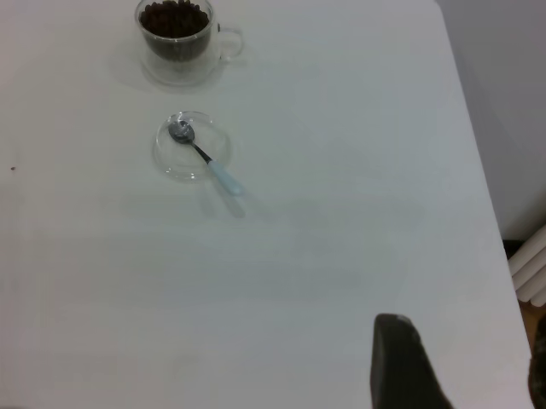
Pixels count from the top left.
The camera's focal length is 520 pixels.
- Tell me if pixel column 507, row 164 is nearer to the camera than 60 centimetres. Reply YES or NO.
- NO.
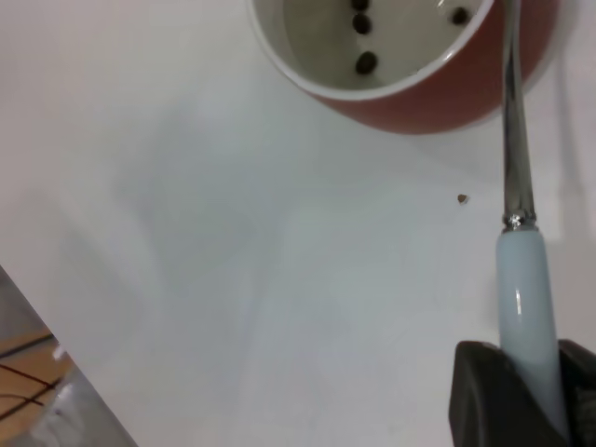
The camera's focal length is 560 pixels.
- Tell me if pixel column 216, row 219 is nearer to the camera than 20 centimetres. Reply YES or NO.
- NO.
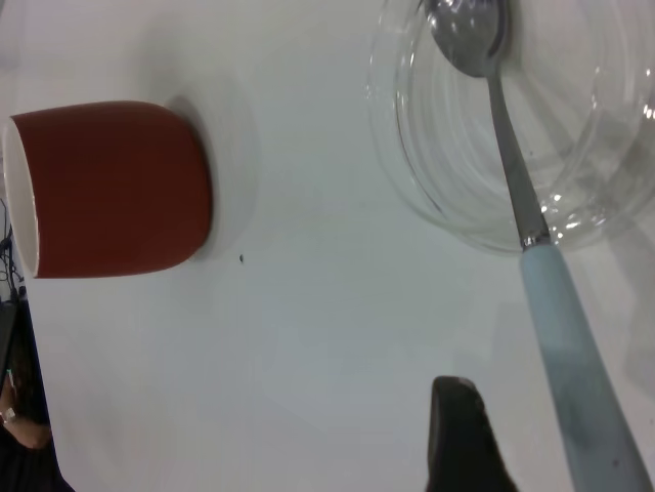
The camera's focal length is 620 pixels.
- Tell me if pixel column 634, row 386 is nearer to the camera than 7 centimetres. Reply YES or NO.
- NO.
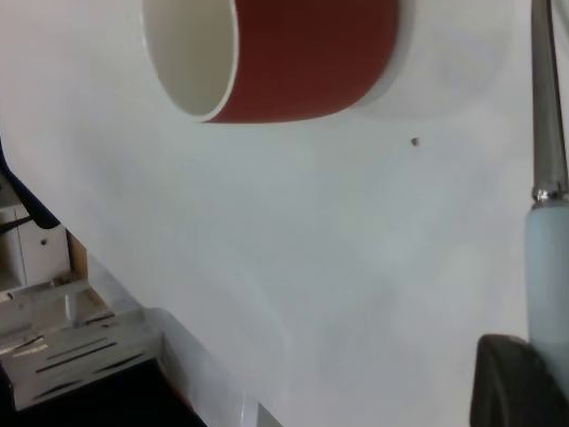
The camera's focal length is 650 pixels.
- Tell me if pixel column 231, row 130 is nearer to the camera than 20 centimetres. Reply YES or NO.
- NO.
